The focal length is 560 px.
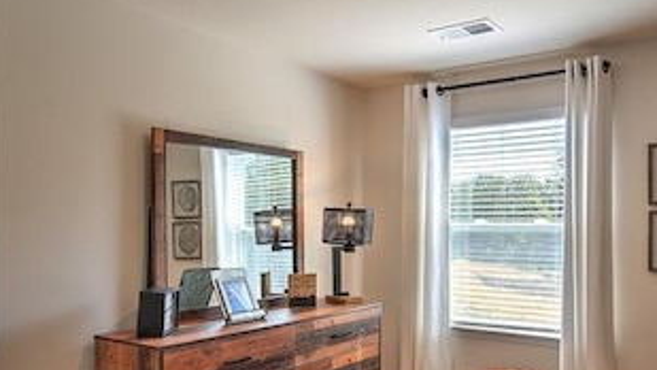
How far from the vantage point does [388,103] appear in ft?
14.3

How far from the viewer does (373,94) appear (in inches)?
174

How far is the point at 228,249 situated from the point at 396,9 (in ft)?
5.15

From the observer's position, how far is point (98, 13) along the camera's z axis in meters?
2.69

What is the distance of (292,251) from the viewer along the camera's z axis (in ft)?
12.0

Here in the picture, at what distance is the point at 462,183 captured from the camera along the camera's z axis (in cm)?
400

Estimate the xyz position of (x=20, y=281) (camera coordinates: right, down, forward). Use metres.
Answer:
(-1.28, 0.41, 2.31)

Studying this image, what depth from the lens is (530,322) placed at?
365 cm

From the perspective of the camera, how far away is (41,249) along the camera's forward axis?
2398mm

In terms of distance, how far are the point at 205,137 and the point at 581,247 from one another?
2.31 meters

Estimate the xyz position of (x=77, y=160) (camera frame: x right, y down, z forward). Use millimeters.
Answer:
(-1135, -101, 2568)

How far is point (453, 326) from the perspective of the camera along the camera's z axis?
3.92 m

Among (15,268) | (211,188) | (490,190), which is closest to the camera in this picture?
(15,268)

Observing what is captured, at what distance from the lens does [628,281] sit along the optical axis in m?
3.31

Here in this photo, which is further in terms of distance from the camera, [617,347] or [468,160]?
[468,160]

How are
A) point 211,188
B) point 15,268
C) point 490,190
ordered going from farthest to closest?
1. point 490,190
2. point 211,188
3. point 15,268

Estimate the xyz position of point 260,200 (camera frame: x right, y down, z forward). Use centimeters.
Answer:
(-42, 11, 349)

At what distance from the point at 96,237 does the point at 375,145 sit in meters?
2.32

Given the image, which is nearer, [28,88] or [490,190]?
[28,88]

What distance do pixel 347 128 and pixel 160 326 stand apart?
7.74ft

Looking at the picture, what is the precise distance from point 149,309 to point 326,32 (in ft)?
5.87

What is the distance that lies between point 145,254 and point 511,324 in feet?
7.96

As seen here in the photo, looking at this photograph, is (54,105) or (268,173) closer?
(54,105)
